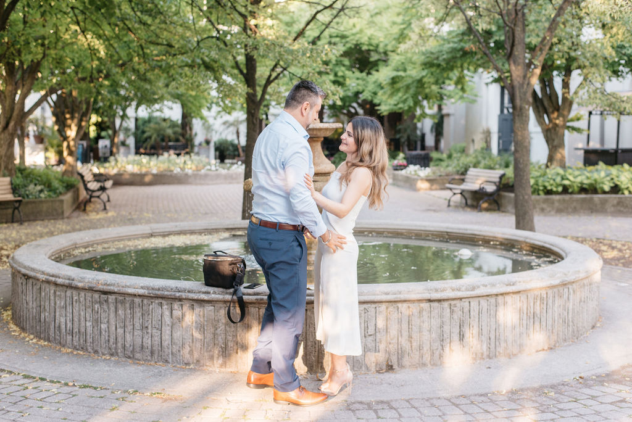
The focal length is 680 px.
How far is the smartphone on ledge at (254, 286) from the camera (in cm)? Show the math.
Endpoints: (244, 288), (261, 283)
Physical size ≈ 13.2 cm
Size in pixels = sqrt((261 - 244)^2 + (288 - 283)^2) = 18 px
Depth = focal length * physical size / size in pixels = 680 * 13.2 / 18 = 498.7 cm
